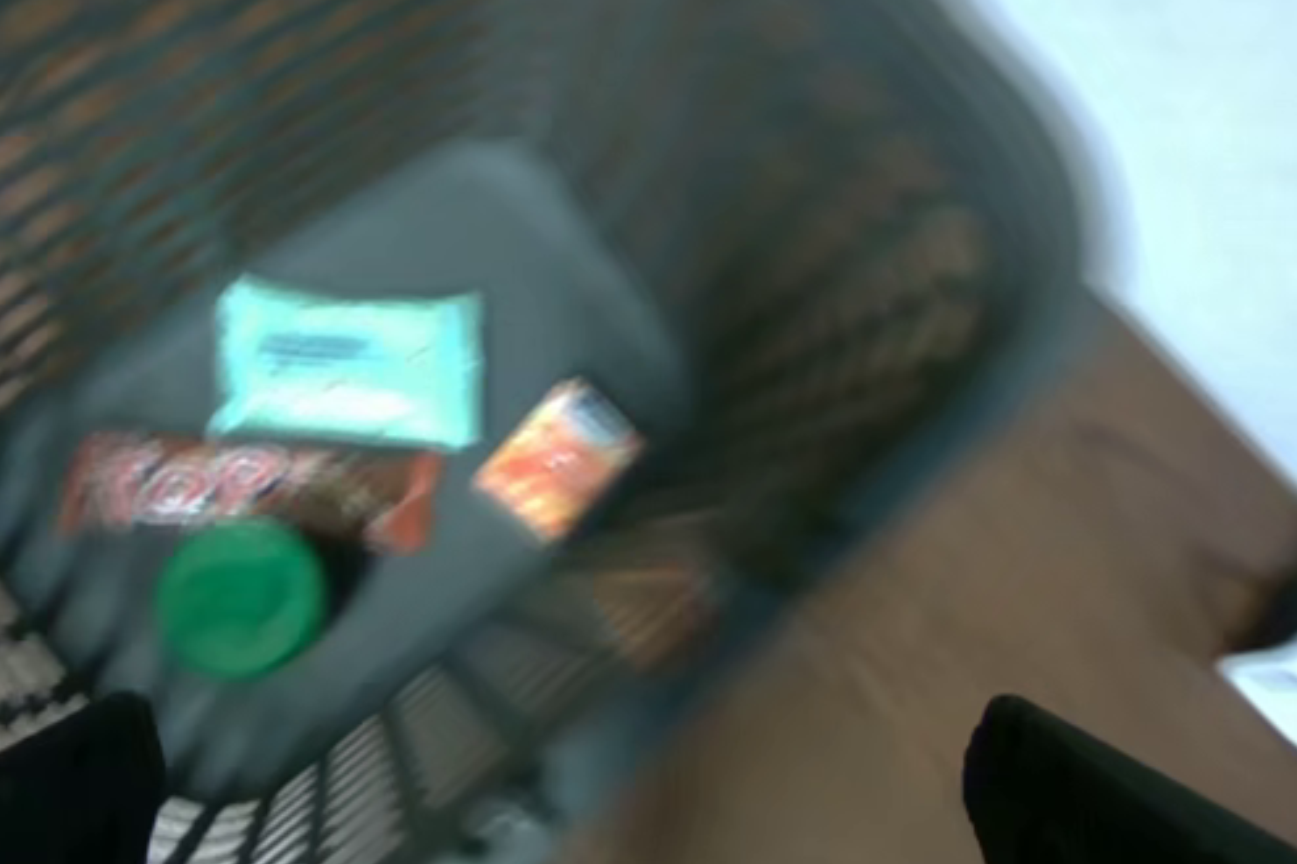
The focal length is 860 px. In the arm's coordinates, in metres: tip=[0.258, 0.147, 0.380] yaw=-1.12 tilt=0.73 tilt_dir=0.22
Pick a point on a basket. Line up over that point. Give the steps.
Basket: at (712, 153)
Going straight down, the gripper lands at: (411, 677)
Error right in the picture ≈ 0.115 m
Error up in the picture ≈ 0.229 m
Picture right, in the arm's axes = (cos(yaw), sin(yaw)) = (cos(-1.12), sin(-1.12)) = (0.436, -0.900)
Picture up, in the arm's axes = (-sin(yaw), cos(yaw)) = (0.900, 0.436)
Move = error right · picture right + error up · picture up = 0.115 · (0.436, -0.900) + 0.229 · (0.900, 0.436) = (0.256, -0.004) m
Target = tip + move = (0.258, 0.147) + (0.256, -0.004) = (0.514, 0.143) m
Distance to move = √(0.256² + (-0.004)²) = 0.256 m
Lined up before the move (within 0.02 m)? 0.256 ≥ 0.02, so no
